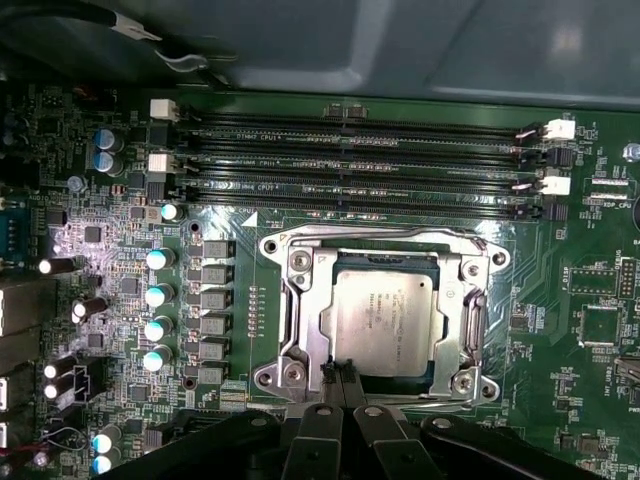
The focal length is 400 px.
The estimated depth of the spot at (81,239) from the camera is 16.5 centimetres.
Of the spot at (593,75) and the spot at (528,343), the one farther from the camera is the spot at (528,343).
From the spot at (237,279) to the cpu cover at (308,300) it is 3.1 centimetres.
